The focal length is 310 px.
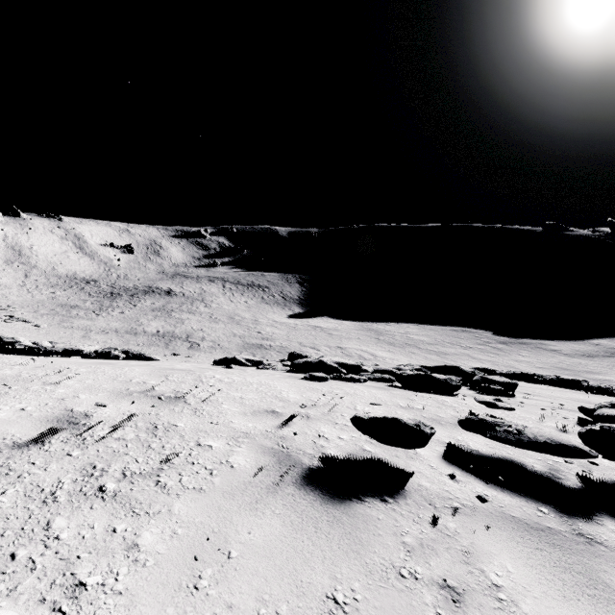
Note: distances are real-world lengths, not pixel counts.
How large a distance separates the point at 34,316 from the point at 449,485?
50160 mm

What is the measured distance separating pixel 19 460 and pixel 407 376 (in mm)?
6554

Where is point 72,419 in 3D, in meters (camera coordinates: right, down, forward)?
(-2.34, 1.12, 3.07)

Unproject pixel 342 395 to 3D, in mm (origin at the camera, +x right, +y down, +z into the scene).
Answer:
(569, 1426, 4988)

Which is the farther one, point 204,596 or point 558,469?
point 558,469

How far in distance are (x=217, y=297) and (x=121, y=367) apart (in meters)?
61.5

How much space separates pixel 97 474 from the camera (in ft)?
7.23

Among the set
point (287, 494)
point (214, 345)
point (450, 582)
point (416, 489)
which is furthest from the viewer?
point (214, 345)

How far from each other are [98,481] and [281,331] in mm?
41252

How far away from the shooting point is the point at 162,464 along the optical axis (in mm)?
2418

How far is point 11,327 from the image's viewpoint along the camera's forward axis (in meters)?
30.7

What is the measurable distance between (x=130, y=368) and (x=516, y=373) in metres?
16.9

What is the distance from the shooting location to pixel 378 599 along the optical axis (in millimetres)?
1446

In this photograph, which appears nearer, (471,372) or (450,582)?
(450,582)

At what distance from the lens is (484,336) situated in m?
46.6

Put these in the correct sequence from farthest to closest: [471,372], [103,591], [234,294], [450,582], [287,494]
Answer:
[234,294], [471,372], [287,494], [450,582], [103,591]

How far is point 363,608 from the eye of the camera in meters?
1.39

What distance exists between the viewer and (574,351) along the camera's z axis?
3997cm

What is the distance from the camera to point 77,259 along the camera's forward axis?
75.9 meters

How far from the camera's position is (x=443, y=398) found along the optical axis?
19.0 ft

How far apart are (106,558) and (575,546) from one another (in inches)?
110

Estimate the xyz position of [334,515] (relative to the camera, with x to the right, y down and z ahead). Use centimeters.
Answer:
(18, 136, 201)

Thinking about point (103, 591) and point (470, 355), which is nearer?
point (103, 591)
